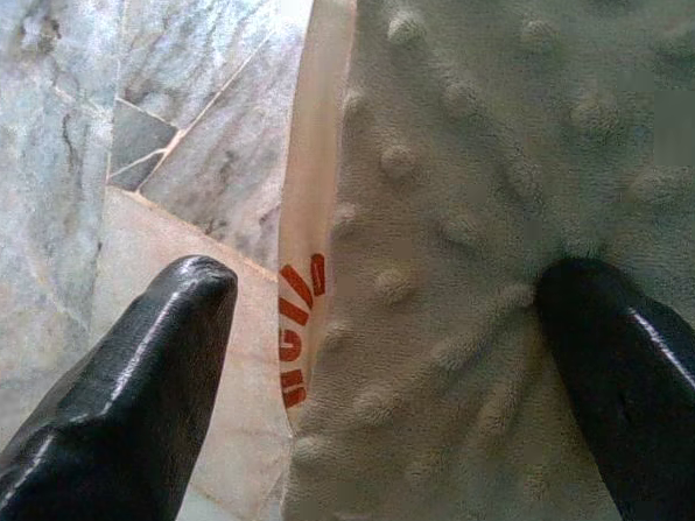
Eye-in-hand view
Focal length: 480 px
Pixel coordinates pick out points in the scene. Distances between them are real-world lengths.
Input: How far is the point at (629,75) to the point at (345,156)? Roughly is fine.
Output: roughly 6 cm
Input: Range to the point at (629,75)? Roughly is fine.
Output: roughly 9 cm
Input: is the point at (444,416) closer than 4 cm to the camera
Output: no
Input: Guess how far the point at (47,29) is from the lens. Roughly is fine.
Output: roughly 67 cm
